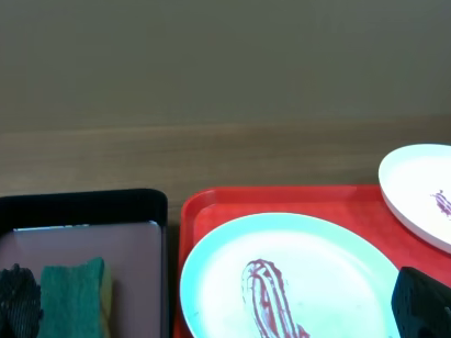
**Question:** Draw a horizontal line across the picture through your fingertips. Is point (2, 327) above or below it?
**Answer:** Below.

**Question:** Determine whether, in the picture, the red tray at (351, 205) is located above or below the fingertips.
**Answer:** Above.

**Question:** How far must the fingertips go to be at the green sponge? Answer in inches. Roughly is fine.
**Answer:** 8 inches.

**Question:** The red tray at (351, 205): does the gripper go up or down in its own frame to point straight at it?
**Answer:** Down.

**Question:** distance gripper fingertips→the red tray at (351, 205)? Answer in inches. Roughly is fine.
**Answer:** 14 inches.

